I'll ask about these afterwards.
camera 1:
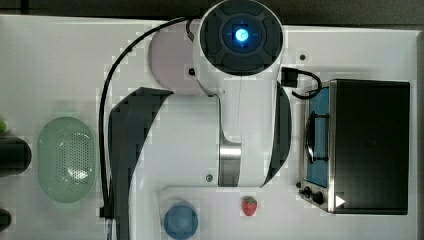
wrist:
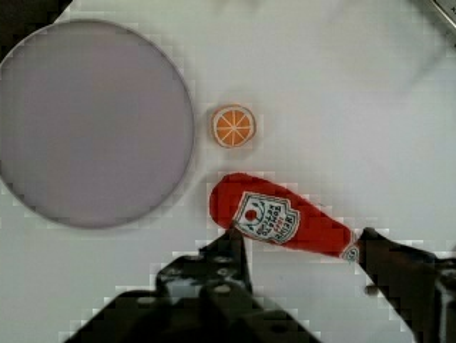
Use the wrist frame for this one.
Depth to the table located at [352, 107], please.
0.561 metres

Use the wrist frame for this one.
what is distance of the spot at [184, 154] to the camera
0.535 metres

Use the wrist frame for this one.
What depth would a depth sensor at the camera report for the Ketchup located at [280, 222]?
0.512 metres

